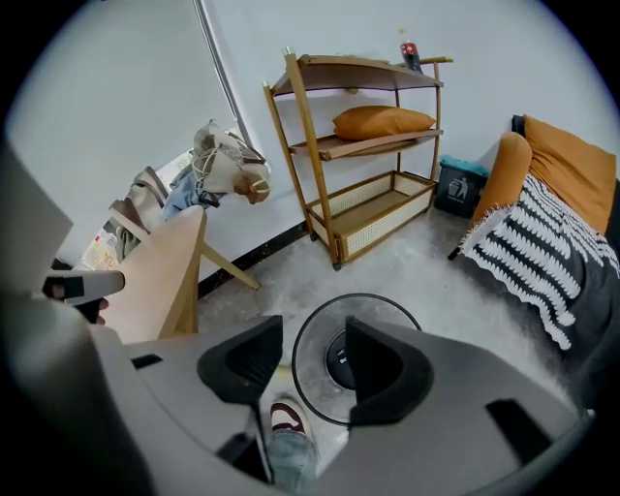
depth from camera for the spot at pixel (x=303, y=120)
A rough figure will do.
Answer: Depth: 261 mm.
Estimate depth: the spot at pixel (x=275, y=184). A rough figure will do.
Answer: Maybe 572 mm.
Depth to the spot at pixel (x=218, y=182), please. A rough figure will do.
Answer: I'd say 382 mm.
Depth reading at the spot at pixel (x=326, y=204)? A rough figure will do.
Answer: The spot at pixel (x=326, y=204) sits about 417 mm away.
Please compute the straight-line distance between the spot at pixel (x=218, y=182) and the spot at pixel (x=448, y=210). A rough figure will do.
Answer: Around 1137 mm, point to point.
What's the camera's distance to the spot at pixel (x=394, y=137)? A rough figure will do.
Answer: The spot at pixel (x=394, y=137) sits about 347 mm away.
